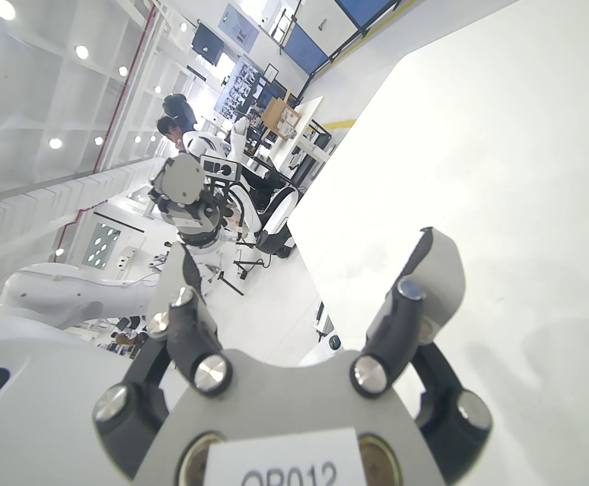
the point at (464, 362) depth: 19.3 cm
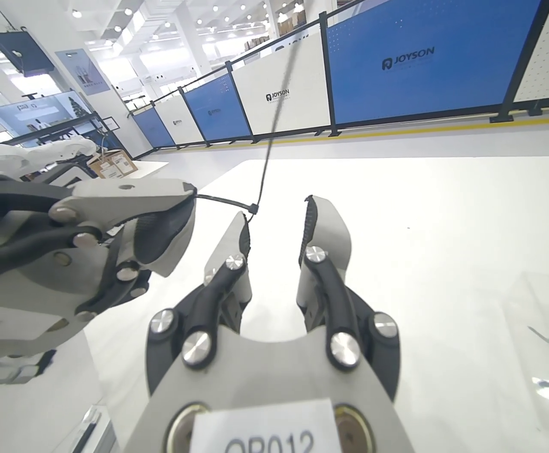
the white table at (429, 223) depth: 26.8 cm
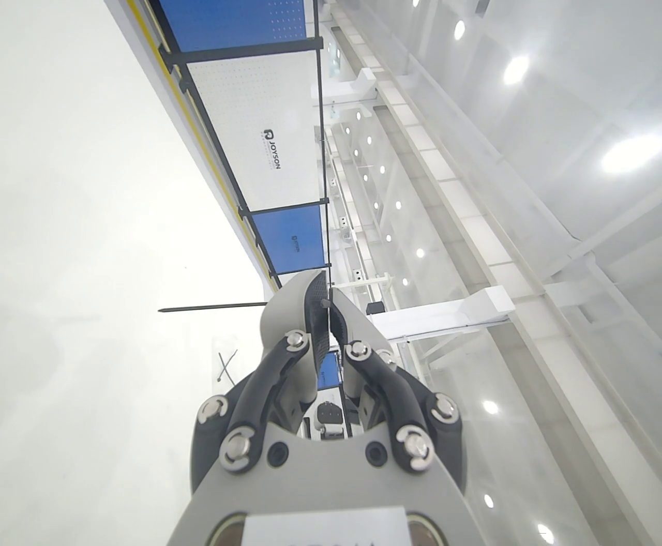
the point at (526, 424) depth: 258.6 cm
